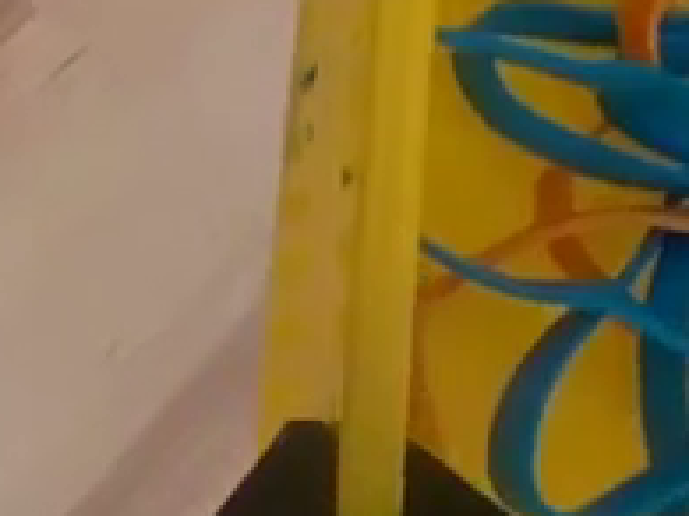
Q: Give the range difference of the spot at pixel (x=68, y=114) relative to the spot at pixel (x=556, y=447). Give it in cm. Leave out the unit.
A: 13.3
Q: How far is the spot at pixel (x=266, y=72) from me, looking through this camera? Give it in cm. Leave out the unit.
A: 35.0
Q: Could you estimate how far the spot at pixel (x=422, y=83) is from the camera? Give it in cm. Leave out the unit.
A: 8.9
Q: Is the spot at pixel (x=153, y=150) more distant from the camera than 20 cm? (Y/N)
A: Y
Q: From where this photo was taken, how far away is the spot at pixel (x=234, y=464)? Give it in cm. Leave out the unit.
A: 34.9
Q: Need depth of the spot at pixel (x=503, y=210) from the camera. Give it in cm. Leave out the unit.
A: 17.7
